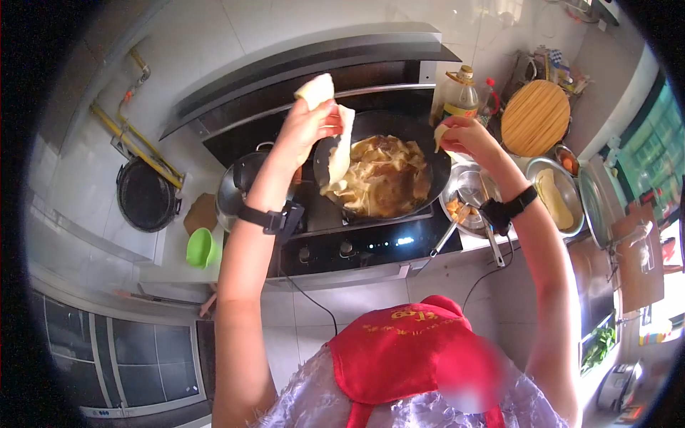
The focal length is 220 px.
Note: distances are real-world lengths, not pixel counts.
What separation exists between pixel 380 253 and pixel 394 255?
0.046 meters

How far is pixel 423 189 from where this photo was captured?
25.32 inches

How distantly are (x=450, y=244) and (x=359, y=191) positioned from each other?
1.083 feet

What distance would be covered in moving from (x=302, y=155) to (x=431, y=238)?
0.540 m

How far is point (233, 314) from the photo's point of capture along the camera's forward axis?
0.235m

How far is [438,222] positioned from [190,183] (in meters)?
1.109

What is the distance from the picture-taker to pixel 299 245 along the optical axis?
0.679 metres

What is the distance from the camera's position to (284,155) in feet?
0.910

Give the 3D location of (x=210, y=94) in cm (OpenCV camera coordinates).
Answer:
(-42.5, -36.6, 43.1)

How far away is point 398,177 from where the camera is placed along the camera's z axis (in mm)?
674

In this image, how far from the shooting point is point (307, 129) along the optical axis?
0.944 feet

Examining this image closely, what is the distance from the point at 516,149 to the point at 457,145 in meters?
0.599

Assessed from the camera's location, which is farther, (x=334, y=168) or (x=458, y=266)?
(x=458, y=266)

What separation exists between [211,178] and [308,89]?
2.662 ft

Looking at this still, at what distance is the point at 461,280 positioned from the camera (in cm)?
130.9

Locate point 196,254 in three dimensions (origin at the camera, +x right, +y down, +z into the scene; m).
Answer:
(-0.643, 0.119, 0.675)

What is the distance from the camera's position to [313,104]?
31.0 cm

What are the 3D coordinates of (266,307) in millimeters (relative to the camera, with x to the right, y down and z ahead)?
(-716, 633, 1465)

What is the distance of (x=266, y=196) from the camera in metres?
0.285
